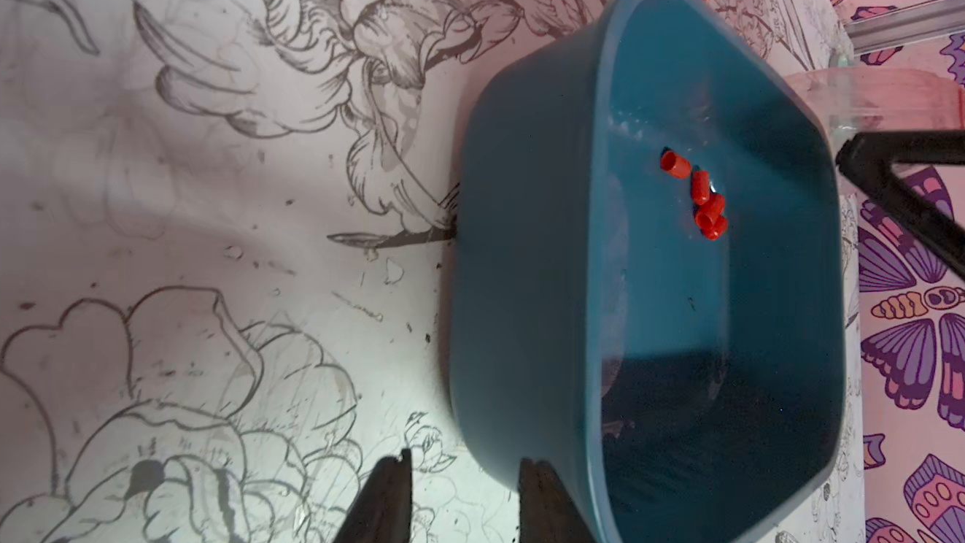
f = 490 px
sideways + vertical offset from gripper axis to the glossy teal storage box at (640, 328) The gripper should go 8.5 centimeters right and 6.9 centimeters down.
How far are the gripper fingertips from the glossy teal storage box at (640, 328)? The gap is 16.8 centimeters.
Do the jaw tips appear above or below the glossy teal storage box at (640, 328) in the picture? The jaw tips appear below the glossy teal storage box at (640, 328) in the picture.
